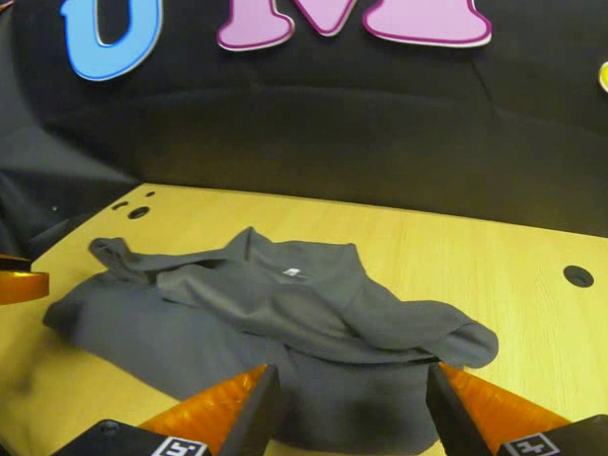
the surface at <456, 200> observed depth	0.469 m.
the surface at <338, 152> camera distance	0.479 m.
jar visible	No.
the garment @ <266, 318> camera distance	0.318 m.
